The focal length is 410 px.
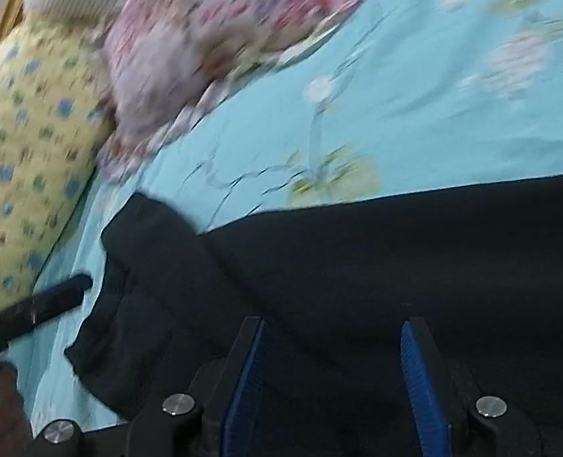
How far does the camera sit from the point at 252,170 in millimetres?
358

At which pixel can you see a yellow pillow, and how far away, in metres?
(3, 157), 0.561 metres

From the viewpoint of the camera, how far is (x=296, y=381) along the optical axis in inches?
7.91

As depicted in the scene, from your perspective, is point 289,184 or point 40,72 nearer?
point 289,184

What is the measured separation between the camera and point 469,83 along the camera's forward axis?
23.6 centimetres

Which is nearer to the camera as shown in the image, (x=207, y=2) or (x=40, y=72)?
(x=207, y=2)

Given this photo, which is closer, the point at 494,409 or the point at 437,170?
the point at 494,409

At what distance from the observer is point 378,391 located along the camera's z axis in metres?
0.171

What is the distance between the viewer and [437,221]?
0.185m

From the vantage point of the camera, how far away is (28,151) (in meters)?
0.575

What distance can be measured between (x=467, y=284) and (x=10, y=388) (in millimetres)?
276

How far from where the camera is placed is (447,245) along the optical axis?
177 millimetres

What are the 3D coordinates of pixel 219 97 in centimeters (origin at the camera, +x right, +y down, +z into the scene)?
(-7.6, -15.5, 47.0)

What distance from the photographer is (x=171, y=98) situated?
519mm

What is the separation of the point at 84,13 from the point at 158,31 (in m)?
0.256

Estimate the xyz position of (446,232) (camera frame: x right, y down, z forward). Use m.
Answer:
(0.076, 0.002, 0.180)

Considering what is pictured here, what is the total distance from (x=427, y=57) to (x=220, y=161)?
0.221 m

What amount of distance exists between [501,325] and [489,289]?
17 millimetres

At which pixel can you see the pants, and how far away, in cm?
(536, 290), 13.7 cm
